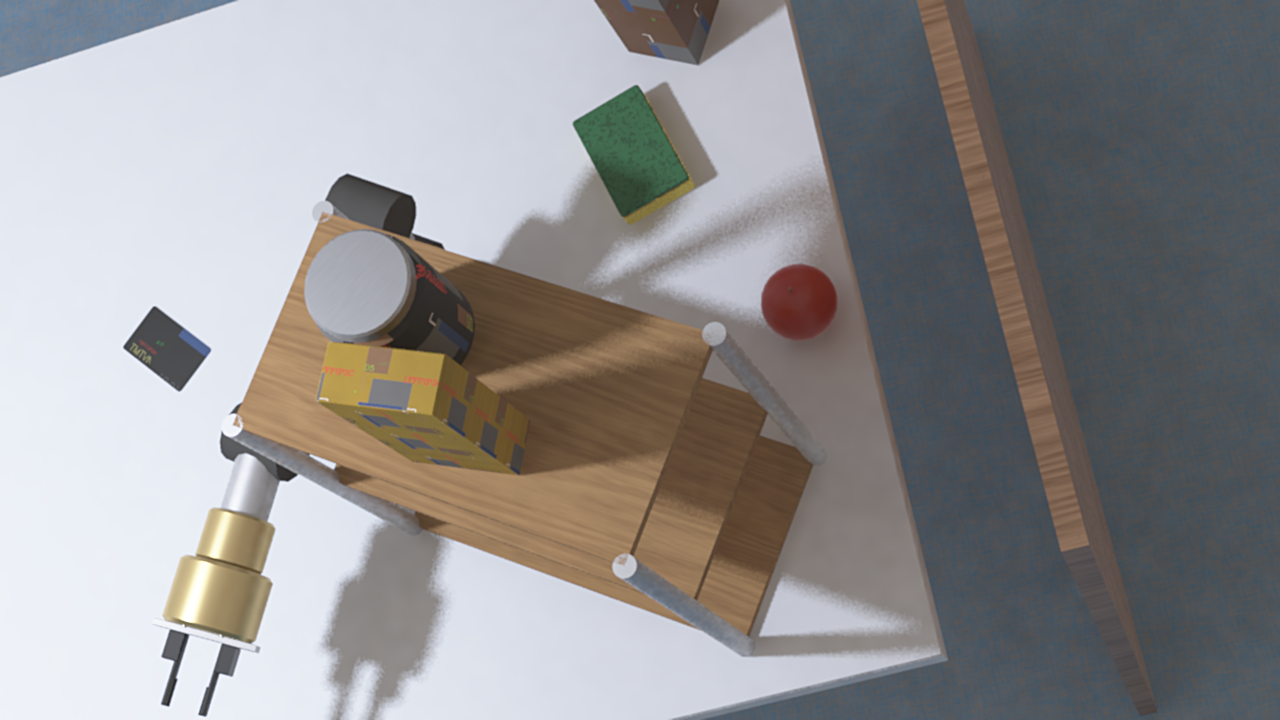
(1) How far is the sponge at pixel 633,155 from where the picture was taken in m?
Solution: Approx. 2.07 m.
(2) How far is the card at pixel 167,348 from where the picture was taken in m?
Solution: Approx. 2.19 m.
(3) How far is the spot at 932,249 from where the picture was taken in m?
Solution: Approx. 2.63 m.
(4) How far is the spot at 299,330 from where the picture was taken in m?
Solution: Approx. 1.71 m.
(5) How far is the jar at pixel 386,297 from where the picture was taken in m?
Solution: Approx. 1.55 m.
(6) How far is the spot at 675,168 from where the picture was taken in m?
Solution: Approx. 2.06 m.
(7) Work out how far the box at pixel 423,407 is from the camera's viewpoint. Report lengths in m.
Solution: Approx. 1.46 m.
